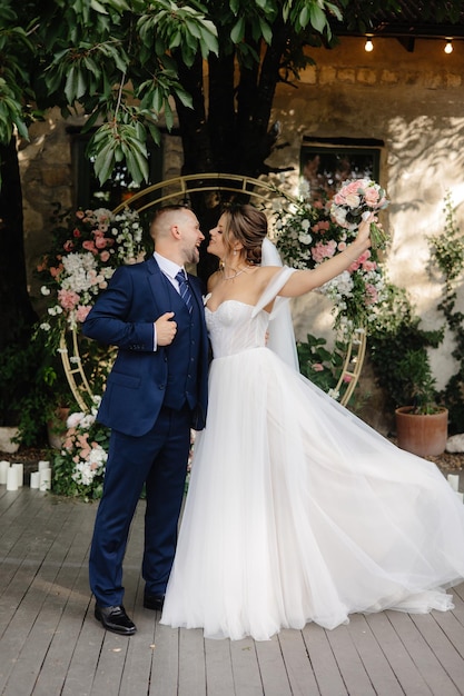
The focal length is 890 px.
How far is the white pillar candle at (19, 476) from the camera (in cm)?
681.6
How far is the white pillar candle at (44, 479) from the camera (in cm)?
678.1
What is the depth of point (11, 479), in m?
6.77
